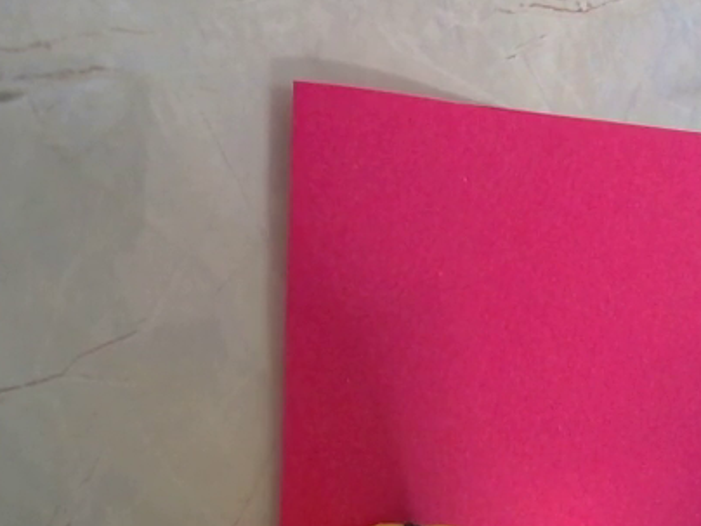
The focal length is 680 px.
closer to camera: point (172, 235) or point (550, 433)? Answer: point (172, 235)
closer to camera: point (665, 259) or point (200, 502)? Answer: point (200, 502)
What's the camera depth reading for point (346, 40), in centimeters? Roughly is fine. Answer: 8
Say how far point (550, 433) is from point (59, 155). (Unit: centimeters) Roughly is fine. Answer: 7
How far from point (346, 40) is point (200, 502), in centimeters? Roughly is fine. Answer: 6
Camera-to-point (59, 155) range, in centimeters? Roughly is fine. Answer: 7
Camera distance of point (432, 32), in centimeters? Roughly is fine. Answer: 8
